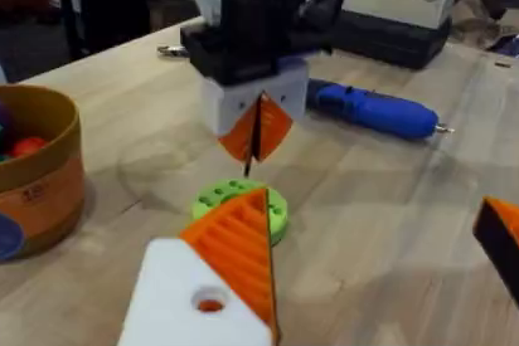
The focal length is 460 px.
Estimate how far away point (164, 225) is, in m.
0.425
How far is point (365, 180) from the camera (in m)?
0.504
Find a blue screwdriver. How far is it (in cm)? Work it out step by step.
Location: (398, 116)
Edge pixels: (374, 128), (384, 96)
Size in pixels = √((384 - 374)² + (128 - 96)²) = 34 px
True size ≈ 4.2 cm
Distance from the camera = focal length × true size / size in pixels = 460 × 4.2 / 34 = 56.8 cm
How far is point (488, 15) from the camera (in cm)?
104.8
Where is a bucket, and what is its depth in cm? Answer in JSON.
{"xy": [0, 209], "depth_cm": 33.8}
